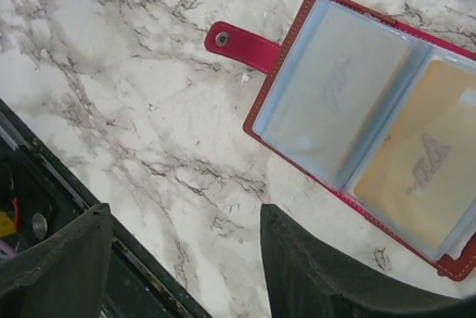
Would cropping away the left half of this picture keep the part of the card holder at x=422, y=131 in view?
yes
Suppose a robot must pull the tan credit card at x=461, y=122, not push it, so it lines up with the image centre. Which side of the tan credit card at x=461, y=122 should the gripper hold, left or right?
left
